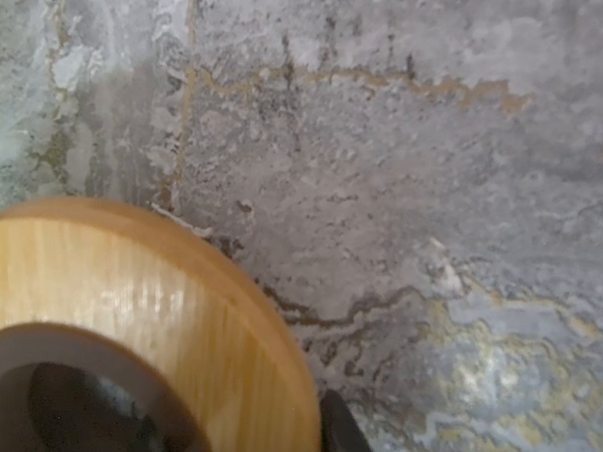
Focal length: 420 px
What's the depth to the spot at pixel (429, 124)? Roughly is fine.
Approximately 10 centimeters.
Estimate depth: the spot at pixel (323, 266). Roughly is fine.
Approximately 10 centimeters.
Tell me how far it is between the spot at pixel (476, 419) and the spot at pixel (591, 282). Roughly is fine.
Approximately 4 centimeters.
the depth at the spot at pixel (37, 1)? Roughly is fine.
Approximately 10 centimeters.
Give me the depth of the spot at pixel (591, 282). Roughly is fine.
Approximately 10 centimeters.
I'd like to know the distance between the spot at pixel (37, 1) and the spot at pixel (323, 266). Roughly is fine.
Approximately 10 centimeters.
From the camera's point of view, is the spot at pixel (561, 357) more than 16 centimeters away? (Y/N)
N.
